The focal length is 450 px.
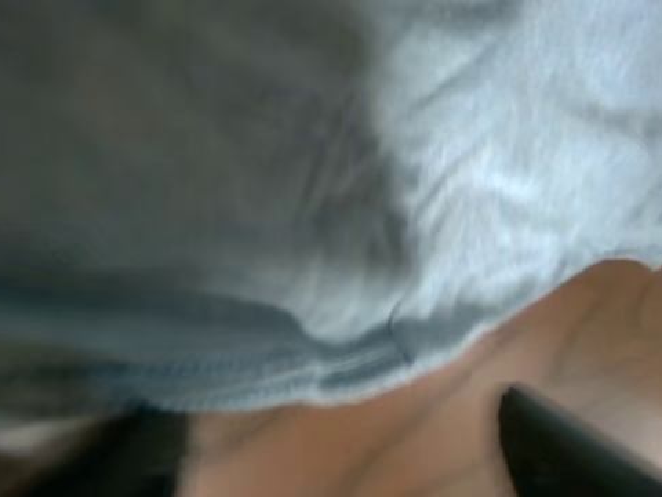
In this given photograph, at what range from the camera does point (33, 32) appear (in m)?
0.066

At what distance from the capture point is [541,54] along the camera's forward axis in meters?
0.144

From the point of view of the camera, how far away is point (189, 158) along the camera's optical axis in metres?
0.084

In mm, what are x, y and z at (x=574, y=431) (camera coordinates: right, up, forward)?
(39, -29, 70)

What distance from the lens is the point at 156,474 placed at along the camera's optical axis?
0.077 m

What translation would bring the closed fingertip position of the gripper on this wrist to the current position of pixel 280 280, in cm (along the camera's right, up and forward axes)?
(-1.3, 2.6, 0.9)

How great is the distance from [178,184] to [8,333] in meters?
0.037

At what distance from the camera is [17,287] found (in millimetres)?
73

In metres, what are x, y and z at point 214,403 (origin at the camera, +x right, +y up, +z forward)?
(-0.026, -0.035, 0.101)

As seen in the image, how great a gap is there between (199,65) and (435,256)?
0.281ft

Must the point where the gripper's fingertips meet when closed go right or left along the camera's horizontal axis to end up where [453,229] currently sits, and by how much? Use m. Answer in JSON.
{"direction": "right", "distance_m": 0.036}

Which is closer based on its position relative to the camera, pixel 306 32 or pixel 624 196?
pixel 306 32

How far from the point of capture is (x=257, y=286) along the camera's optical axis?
3.95 inches

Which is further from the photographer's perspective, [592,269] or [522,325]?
[592,269]

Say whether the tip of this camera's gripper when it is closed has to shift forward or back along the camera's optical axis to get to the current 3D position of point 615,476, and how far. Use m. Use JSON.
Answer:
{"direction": "back", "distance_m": 0.038}

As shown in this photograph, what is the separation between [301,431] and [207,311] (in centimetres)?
4.8

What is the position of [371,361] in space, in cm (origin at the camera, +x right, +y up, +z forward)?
(1.2, -3.3, 13.0)

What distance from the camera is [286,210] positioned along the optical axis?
0.100 meters

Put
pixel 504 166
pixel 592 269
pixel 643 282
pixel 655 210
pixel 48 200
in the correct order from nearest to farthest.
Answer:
pixel 48 200 < pixel 504 166 < pixel 592 269 < pixel 655 210 < pixel 643 282

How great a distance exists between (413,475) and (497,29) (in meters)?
0.151

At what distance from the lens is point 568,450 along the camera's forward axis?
0.064m

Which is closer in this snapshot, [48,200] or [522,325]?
[48,200]

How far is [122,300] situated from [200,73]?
4.4 cm

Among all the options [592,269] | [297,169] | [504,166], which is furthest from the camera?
[592,269]

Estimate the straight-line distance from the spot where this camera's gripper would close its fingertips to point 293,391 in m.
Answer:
0.022

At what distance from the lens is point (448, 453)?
0.175m

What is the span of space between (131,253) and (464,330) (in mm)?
115
